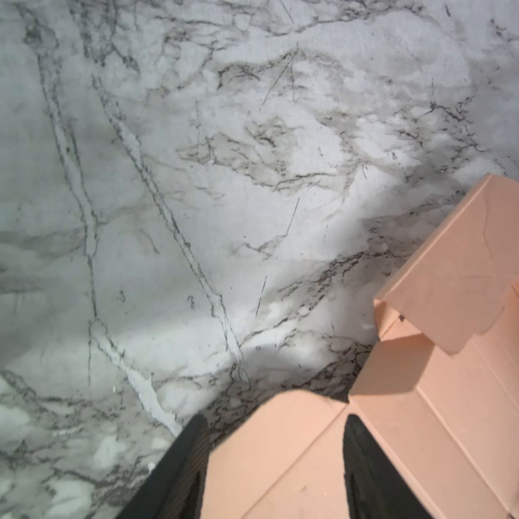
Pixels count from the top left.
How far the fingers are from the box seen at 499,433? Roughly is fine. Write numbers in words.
Nineteen centimetres
